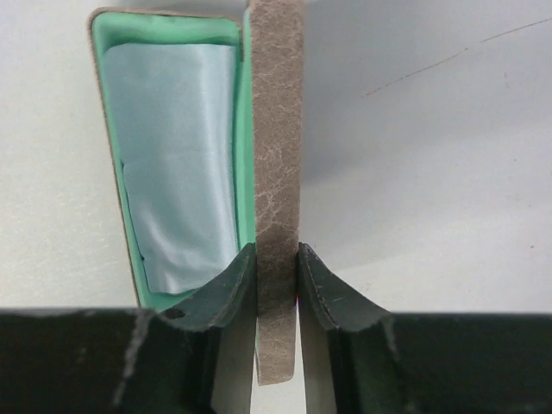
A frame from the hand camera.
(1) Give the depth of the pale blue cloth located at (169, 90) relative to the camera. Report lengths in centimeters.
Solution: 18.0
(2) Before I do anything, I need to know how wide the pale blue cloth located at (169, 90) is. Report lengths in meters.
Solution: 0.062
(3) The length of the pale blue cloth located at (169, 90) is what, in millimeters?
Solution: 146
